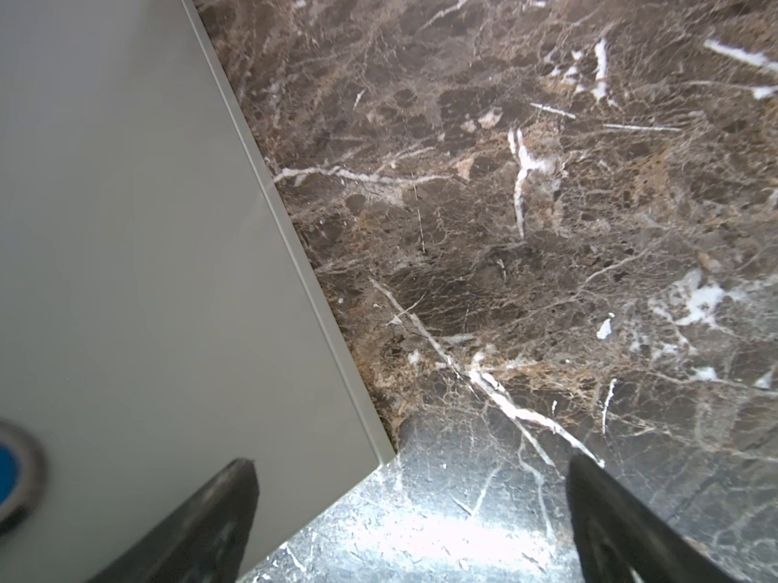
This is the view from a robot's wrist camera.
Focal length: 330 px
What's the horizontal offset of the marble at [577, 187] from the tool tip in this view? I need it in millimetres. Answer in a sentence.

Lining my fingers up with the marble at [577, 187] takes a sideways move of 105 mm right.

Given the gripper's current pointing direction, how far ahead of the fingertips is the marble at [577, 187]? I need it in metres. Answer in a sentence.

The approach-axis offset between the TCP and the marble at [577, 187] is 0.141 m.

